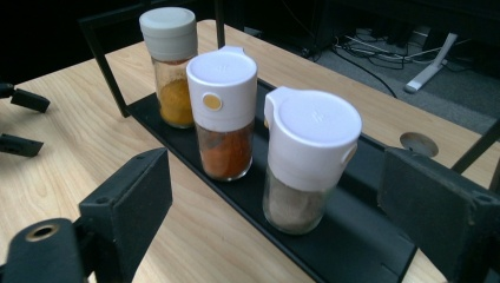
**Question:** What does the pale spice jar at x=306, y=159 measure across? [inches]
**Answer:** Maybe 2.2 inches.

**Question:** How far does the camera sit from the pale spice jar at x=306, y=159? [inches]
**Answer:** About 6.5 inches from the camera.

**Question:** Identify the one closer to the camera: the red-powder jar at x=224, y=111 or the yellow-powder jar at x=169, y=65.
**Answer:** Pretty sure it's the red-powder jar.

